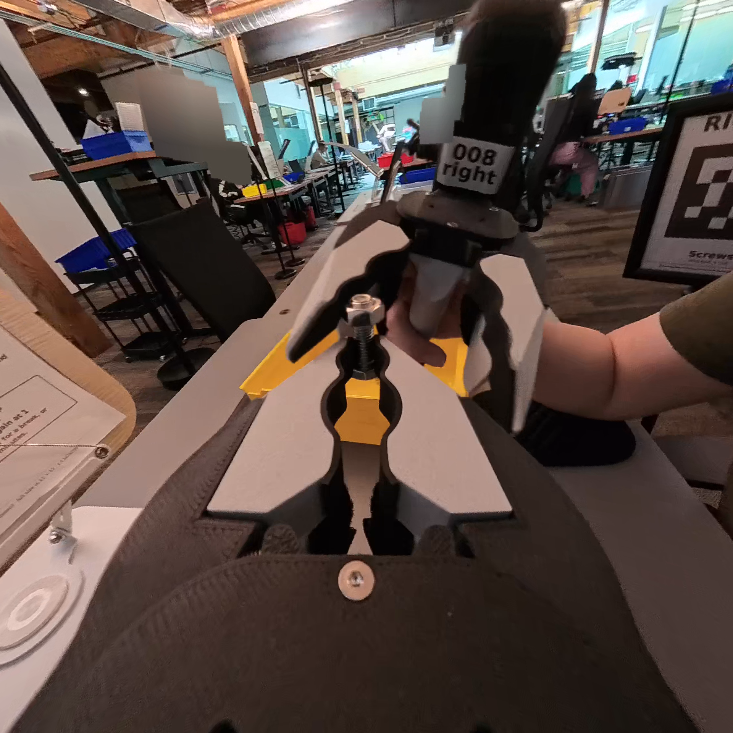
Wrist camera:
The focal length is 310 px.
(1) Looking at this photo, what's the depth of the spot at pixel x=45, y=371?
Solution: 29.5cm.
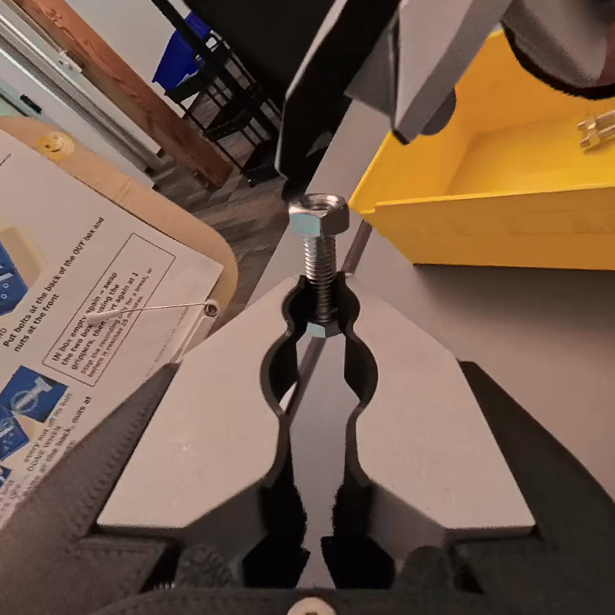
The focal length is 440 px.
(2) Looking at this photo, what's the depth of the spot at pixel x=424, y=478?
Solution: 6.9cm.
